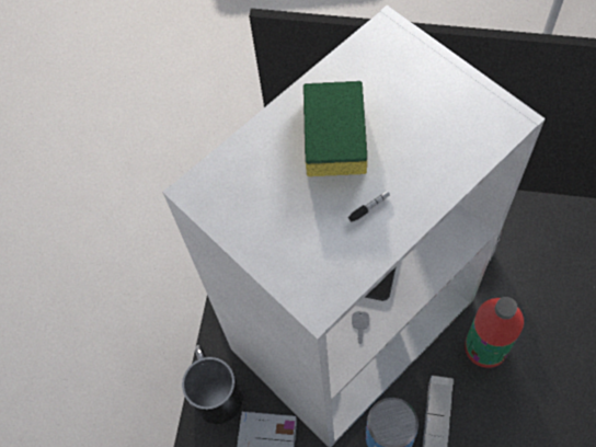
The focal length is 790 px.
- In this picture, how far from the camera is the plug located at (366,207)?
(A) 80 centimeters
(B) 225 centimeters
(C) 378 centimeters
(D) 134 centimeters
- A
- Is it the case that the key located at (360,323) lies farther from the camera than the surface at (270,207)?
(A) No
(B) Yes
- B
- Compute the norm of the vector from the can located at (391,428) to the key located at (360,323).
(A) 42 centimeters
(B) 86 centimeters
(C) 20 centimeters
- C
